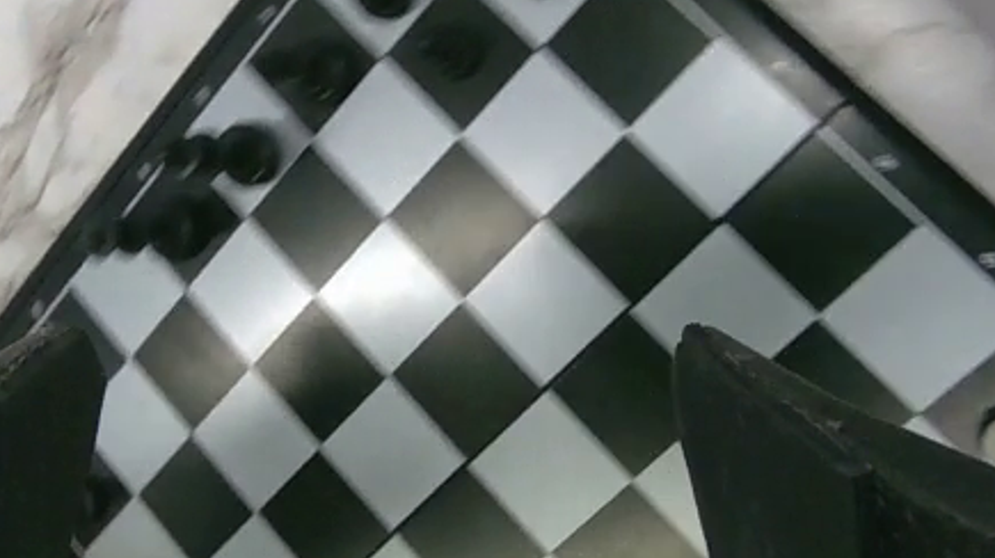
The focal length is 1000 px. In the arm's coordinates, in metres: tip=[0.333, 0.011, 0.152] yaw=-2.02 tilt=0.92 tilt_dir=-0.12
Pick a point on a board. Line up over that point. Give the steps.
Board: at (577, 165)
Going straight down, the gripper lands at: (580, 287)
Offset right in the image ≈ 0.000 m
Offset up in the image ≈ 0.032 m
Image right, in the arm's axes = (cos(yaw), sin(yaw)) = (cos(-2.02), sin(-2.02)) = (-0.434, -0.901)
Image up, in the arm's axes = (-sin(yaw), cos(yaw)) = (0.901, -0.434)
Move = offset right × image right + offset up × image up = 0.000 × (-0.434, -0.901) + 0.032 × (0.901, -0.434) = (0.029, -0.014) m
Target = tip + move = (0.333, 0.011) + (0.029, -0.014) = (0.362, -0.003) m
Distance to move = √(0.029² + (-0.014)²) = 0.032 m
Lined up before moving (within 0.02 m)? 0.032 ≥ 0.02, so no
